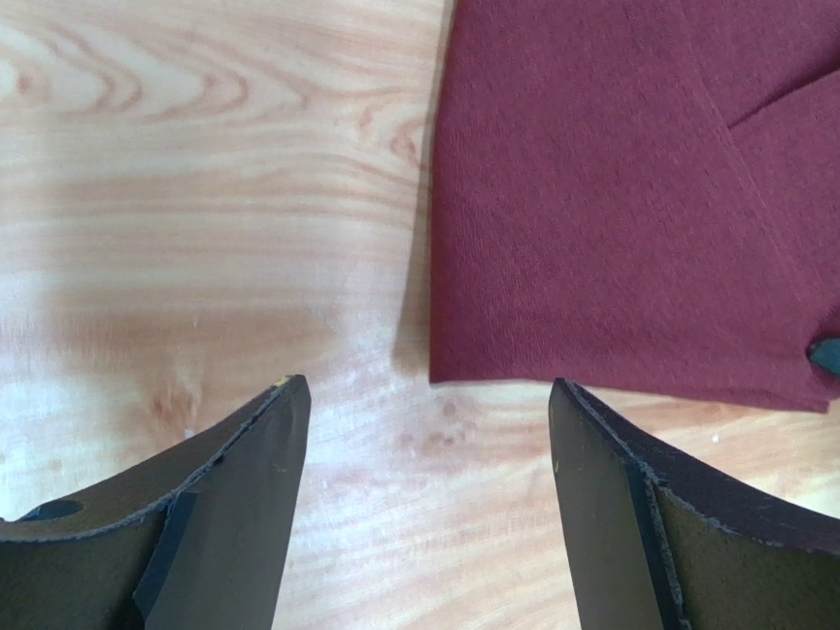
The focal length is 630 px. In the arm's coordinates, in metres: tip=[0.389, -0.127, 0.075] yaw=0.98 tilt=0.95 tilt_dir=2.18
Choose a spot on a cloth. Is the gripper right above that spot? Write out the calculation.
Cloth: pixel (670, 88)
Spot straight below the gripper: (339, 368)
Error right in the image: about 0.138 m
Error up in the image: about 0.112 m
Image right, in the arm's axes = (cos(yaw), sin(yaw)) = (cos(0.98), sin(0.98)) = (0.557, 0.830)
Image up, in the arm's axes = (-sin(yaw), cos(yaw)) = (-0.830, 0.557)
Move = error right * image right + error up * image up = 0.138 * (0.557, 0.830) + 0.112 * (-0.830, 0.557) = (-0.016, 0.177) m
Target = tip + move = (0.389, -0.127) + (-0.016, 0.177) = (0.373, 0.050) m
Distance to move = sqrt((-0.016)^2 + 0.177^2) = 0.178 m
Lined up (within 0.02 m)? 0.178 >= 0.02, so no
